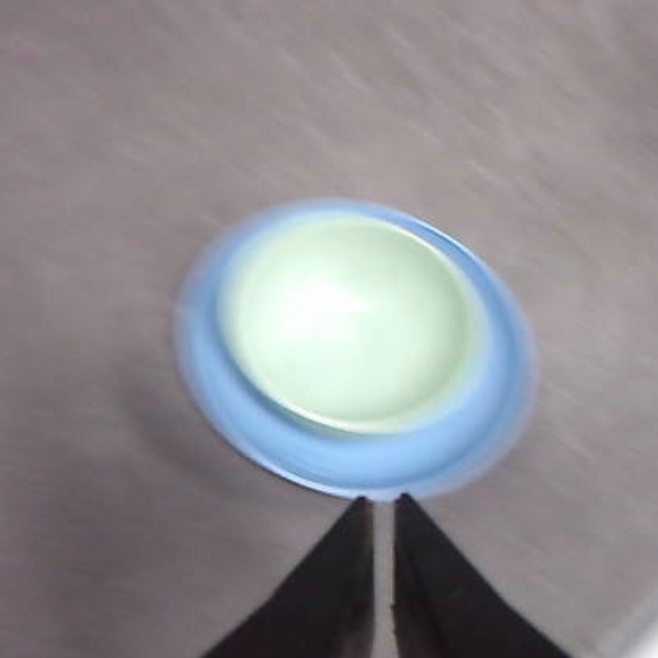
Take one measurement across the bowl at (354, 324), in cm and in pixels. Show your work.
Actual size ≈ 21.0 cm
Opposite edges: (180, 351), (526, 351)
Size in the image = 526 - 180 = 346 px
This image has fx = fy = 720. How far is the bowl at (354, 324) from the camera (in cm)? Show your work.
Depth = focal length · actual size / size in the image = 720 · 21.0 / 346 = 43.7 cm
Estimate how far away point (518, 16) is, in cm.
66.3
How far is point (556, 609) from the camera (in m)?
0.375
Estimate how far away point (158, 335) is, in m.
0.429
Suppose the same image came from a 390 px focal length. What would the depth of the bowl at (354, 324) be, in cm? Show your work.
Depth = focal length · actual size / size in the image = 390 · 21.0 / 346 = 23.7 cm
